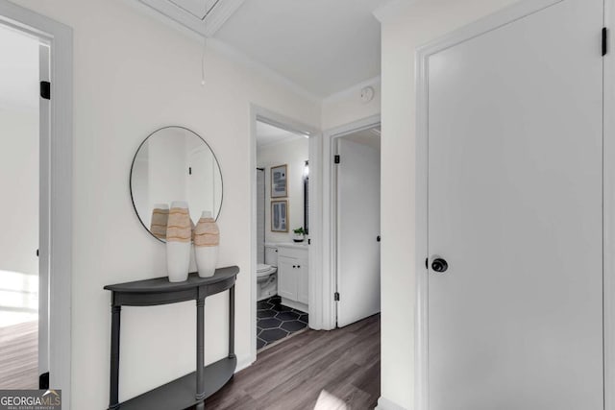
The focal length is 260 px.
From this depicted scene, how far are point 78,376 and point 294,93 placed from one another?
252 centimetres

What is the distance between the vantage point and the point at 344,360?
214 centimetres

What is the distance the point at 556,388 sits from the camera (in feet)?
3.45

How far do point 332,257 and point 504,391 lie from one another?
1.72m

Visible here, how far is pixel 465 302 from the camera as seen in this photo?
4.21ft

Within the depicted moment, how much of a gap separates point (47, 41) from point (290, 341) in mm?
2664

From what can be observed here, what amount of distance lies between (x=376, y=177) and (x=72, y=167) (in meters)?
2.79

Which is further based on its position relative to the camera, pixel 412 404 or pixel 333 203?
pixel 333 203

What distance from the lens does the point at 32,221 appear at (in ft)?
10.5

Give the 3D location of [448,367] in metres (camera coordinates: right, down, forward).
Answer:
(0.72, 0.83, 1.33)

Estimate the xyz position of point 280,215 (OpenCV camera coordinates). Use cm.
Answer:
(-43, 17, 413)

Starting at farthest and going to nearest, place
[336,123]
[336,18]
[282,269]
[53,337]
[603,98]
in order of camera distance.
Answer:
[282,269], [336,123], [336,18], [53,337], [603,98]

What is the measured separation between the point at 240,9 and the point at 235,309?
6.79 ft

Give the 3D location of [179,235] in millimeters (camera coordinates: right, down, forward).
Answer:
(-754, 181, 1528)

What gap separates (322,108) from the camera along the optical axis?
2828mm

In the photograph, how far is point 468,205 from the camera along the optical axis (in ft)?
4.21

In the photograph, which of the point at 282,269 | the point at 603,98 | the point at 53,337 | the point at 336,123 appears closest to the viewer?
the point at 603,98

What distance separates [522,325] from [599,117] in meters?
0.89

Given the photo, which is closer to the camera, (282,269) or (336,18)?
(336,18)

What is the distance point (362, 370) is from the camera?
6.59 feet

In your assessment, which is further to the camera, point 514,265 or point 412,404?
point 412,404

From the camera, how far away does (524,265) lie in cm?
113

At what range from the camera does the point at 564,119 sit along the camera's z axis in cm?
105
